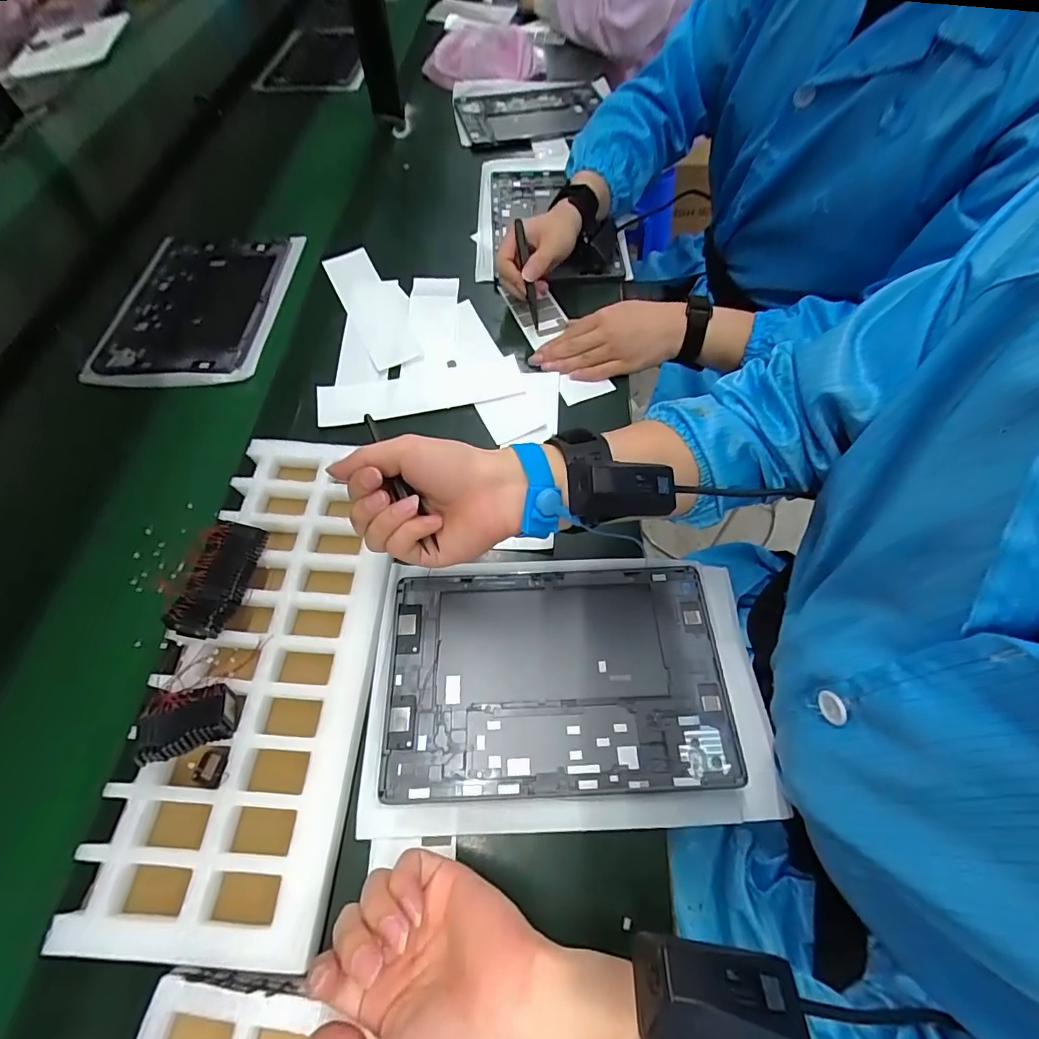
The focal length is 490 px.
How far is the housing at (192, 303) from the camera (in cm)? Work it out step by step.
Endpoints: (80, 381), (305, 238)
Physical size ≈ 33.5 cm
Size in pixels = √((305 - 80)² + (381 - 238)²) = 267 px
Depth = focal length × physical size / size in pixels = 490 × 33.5 / 267 = 61.5 cm
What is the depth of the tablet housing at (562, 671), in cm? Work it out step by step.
Endpoints: (385, 708), (726, 692)
Physical size ≈ 26.8 cm
Size in pixels = √((726 - 385)² + (708 - 692)²) = 341 px
Depth = focal length × physical size / size in pixels = 490 × 26.8 / 341 = 38.5 cm
